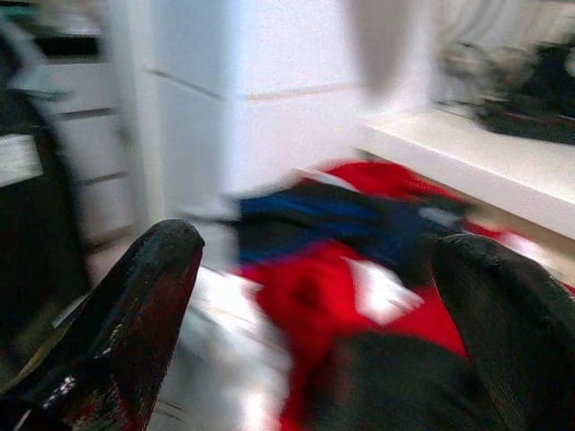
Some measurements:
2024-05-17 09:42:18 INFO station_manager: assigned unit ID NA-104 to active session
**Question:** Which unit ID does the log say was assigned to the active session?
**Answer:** The log says the assigned unit ID was NA-104.

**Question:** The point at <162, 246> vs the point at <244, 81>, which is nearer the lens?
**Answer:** The point at <162, 246> sits closer.

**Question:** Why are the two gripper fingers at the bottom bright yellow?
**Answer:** They aren't yellow; the gripper fingers are dark, close to black.

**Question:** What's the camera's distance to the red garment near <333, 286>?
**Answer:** Looks like 221 mm.

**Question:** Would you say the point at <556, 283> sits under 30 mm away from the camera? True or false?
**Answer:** false

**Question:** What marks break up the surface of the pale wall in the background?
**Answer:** Straight lines run across the pale wall, dividing it into tile-like sections.

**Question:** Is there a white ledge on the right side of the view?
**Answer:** Yes, a white ledge runs along the right side.

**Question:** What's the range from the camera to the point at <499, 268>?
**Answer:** I'd say 74 mm.

